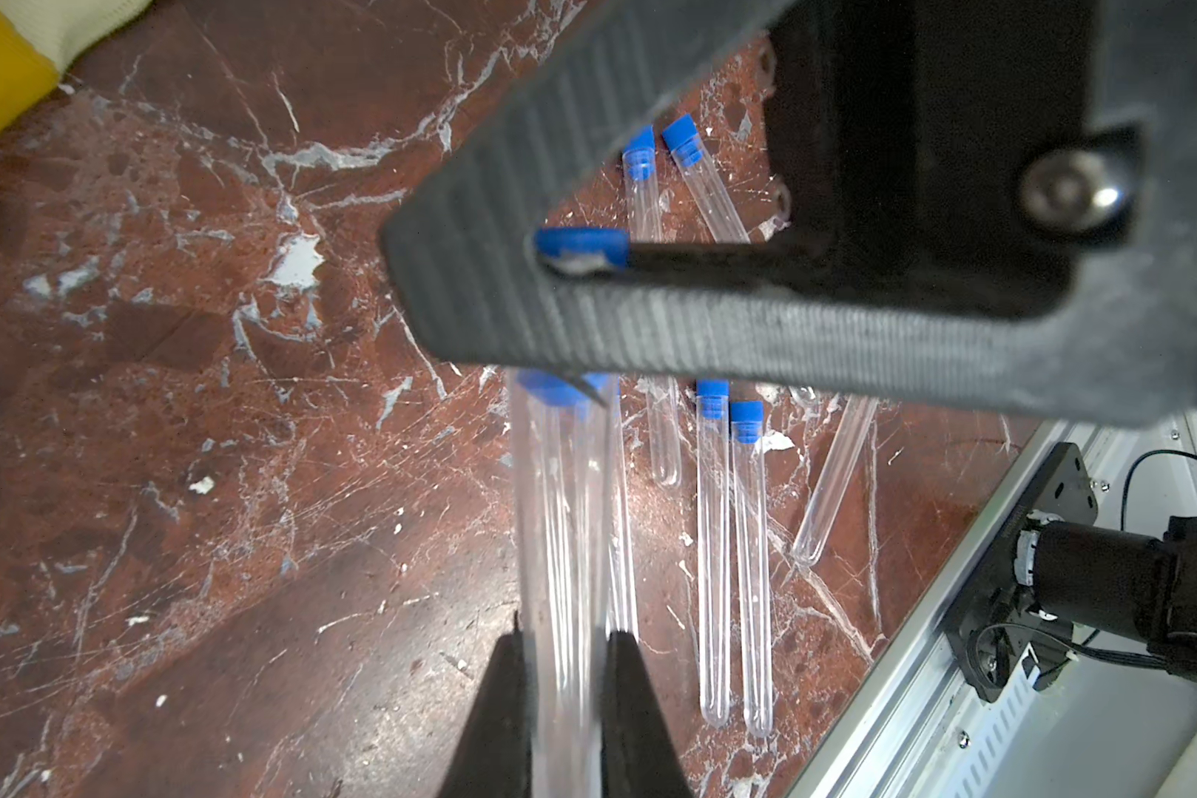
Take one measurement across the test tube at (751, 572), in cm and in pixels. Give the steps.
Physical size ≈ 16.5 cm
Endpoints: (746, 401), (757, 736)
Size in the image = √((757 - 746)² + (736 - 401)²) = 335 px
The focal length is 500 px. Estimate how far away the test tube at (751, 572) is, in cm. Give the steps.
Distance from the camera = focal length × physical size / size in the image = 500 × 16.5 / 335 = 24.6 cm
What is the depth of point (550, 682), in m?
0.088
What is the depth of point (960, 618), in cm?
32.8
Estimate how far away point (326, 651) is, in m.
0.180
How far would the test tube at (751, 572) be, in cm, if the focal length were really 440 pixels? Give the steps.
Distance from the camera = focal length × physical size / size in the image = 440 × 16.5 / 335 = 21.7 cm
